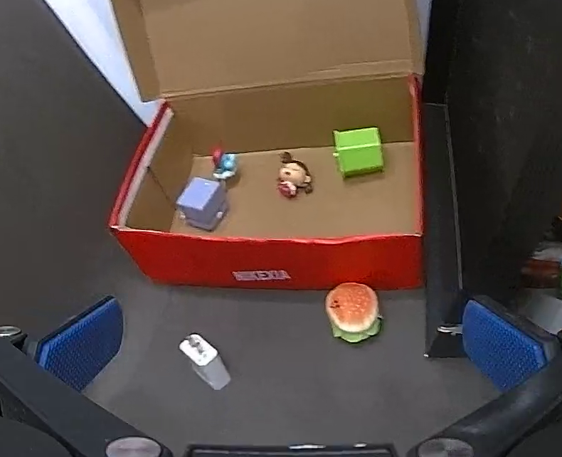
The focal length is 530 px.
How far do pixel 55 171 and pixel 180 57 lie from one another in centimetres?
19.6

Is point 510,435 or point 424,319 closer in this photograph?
point 510,435

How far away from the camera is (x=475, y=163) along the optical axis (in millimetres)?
481

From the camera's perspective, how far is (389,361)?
476 mm

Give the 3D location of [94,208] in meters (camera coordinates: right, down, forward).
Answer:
(-0.216, -0.020, 0.589)

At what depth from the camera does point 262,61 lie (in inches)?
22.35

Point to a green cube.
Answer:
(356,151)

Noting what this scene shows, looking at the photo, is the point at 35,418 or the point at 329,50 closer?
the point at 35,418

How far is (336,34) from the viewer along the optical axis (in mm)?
530

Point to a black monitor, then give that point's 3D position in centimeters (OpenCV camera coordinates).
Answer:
(561, 58), at (15.4, -9.0, 25.0)

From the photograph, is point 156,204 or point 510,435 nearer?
point 510,435

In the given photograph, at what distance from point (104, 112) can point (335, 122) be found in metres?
0.277

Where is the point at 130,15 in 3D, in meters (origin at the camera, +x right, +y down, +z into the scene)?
(-0.174, -0.241, 0.554)

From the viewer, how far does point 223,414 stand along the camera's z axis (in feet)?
1.562

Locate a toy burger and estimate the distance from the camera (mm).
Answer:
(353, 312), 482 mm

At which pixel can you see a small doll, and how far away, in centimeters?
(294, 176), 60.0 centimeters

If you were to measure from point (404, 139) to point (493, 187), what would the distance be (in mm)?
215

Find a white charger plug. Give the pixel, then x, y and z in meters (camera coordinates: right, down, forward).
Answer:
(205, 361), at (-0.067, 0.120, 0.463)

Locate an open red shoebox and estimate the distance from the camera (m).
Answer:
[277, 264], 0.497 m

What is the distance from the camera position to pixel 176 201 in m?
0.639

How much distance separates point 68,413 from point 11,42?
1.754 ft

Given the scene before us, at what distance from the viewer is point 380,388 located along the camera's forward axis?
1.512 feet

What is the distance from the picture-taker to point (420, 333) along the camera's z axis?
0.487 metres
